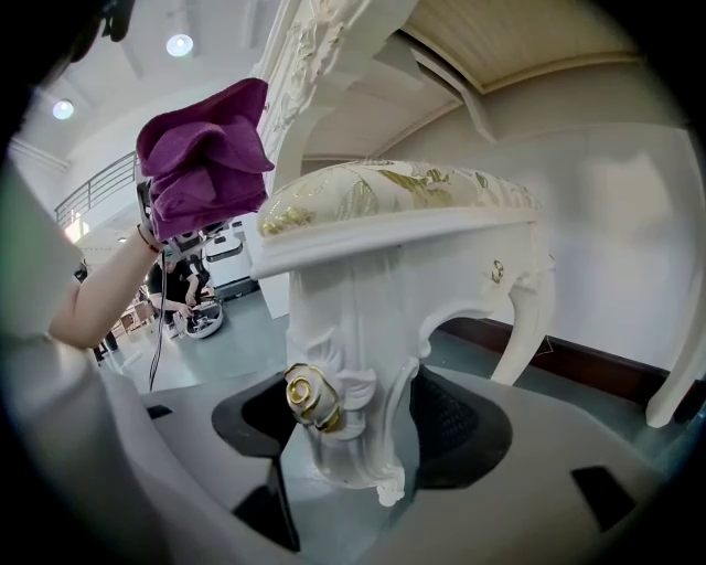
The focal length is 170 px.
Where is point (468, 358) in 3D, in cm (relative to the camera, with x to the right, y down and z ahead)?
(33.4, 22.8, 42.3)

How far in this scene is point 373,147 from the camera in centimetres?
36.9

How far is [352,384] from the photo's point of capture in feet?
0.209

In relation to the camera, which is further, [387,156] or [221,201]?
[387,156]

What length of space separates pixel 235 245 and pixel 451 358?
2645mm

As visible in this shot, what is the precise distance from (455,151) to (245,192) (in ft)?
1.458

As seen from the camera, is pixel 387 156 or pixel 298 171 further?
pixel 387 156

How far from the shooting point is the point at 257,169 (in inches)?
4.21

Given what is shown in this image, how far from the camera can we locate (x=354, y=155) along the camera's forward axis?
0.393 metres

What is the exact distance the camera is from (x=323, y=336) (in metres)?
0.067

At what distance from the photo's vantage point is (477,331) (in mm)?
443

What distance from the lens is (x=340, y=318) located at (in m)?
0.068

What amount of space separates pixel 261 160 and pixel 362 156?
0.408 m

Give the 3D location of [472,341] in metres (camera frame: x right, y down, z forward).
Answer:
(0.376, 0.192, 0.463)

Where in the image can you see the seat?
[408, 189]

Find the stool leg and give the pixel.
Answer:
(348, 332)

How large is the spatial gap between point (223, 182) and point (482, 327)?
24.68 inches

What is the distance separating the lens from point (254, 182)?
0.119 meters
